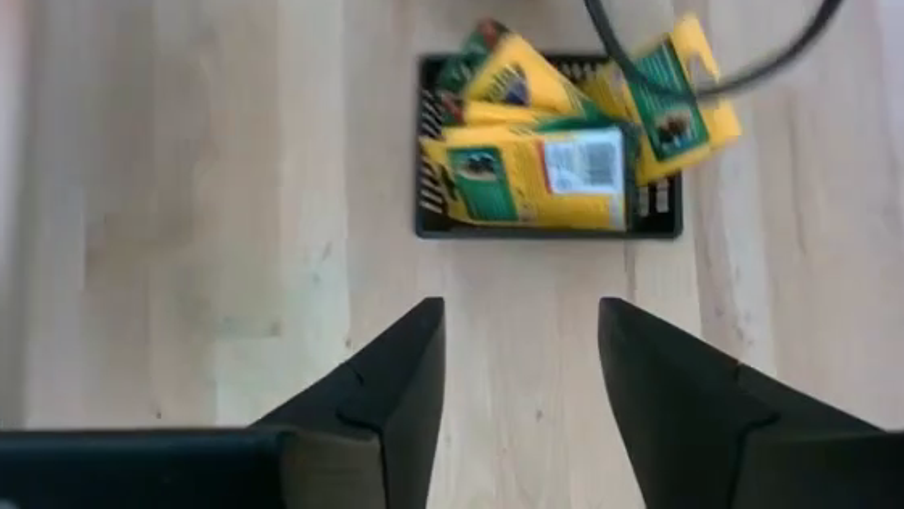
To line the black tray at <658, 208> up with the gripper, the robot's other arm would have to move it in this image to the left.
Best lateral move for the gripper to line up with the yellow-and-green crayon box at <687, 129>: right.
Vertical direction in the photo, the black tray at <658, 208> to the yellow-and-green crayon box at <687, 129>: up.
